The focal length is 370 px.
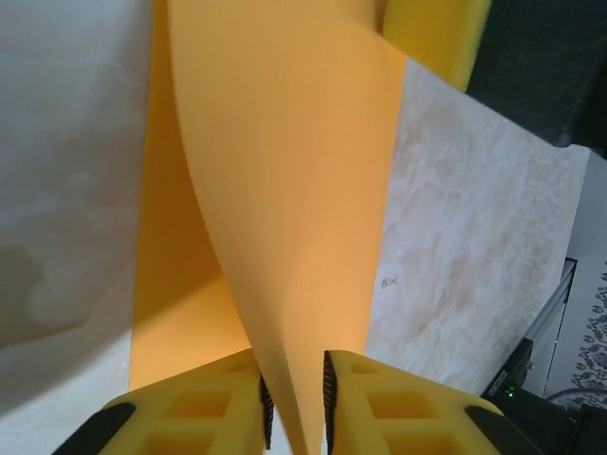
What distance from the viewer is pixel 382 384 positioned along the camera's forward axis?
0.071m

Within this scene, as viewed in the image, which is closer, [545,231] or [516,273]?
[516,273]

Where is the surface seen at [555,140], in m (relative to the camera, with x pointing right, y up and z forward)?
(0.076, 0.027, 0.109)

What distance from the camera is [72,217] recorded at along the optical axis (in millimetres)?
83

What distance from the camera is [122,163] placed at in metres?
0.087

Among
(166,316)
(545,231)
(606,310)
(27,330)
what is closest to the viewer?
(27,330)

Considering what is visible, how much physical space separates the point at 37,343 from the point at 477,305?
0.974 ft

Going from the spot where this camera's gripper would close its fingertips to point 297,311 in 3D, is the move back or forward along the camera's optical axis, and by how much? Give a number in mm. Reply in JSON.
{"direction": "forward", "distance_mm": 46}

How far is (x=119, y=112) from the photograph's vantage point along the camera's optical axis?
84 millimetres

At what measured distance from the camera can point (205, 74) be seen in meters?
0.095

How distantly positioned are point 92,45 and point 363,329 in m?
0.155

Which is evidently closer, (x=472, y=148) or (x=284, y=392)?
(x=284, y=392)

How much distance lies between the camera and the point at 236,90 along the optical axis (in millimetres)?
102

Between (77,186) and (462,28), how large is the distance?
108 mm

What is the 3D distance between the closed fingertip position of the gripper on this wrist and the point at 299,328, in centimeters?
4.9

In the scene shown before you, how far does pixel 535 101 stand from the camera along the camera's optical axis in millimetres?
106

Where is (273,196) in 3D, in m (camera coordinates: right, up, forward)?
(-0.008, 0.011, 0.119)

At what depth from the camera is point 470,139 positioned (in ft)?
0.703

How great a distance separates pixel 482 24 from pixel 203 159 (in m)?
0.084

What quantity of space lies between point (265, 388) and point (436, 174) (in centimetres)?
15.4

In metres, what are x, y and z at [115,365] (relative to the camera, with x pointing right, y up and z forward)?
(-0.048, -0.036, 0.098)

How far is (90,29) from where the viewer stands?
0.251ft

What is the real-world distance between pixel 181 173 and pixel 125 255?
0.98 inches

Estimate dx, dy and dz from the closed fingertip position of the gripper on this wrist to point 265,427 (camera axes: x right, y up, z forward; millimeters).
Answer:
(-8, -9, -12)

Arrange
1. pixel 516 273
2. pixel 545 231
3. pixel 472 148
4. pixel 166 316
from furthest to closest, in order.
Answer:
pixel 545 231 > pixel 516 273 > pixel 472 148 > pixel 166 316

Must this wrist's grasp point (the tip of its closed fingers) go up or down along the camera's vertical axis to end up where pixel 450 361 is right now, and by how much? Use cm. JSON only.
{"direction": "down", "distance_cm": 6.7}

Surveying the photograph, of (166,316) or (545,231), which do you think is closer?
(166,316)
